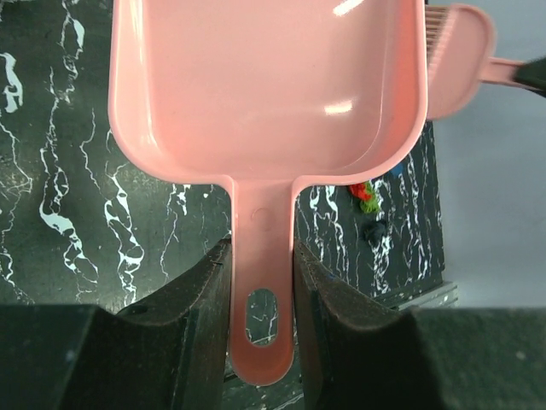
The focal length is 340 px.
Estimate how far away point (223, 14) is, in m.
0.161
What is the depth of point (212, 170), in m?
0.163
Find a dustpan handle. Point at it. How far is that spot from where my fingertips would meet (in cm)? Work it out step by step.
Where the fingertips would meet: pixel (262, 248), depth ~ 14.9 cm
Dustpan handle: pixel (262, 205), depth ~ 13.7 cm
Ahead = object depth - fingertip depth = 13.7 - 14.9 = -1.2 cm
Right of the fingertips ~ 0.0 cm
Down from the fingertips ~ -1.9 cm
Total distance = sqrt(ahead**2 + right**2 + down**2) = sqrt((-1.2)**2 + 0.0**2 + (-1.9)**2) = 2.2 cm
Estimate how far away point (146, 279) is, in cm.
35.8
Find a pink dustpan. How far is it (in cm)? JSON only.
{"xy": [266, 100], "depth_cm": 16.4}
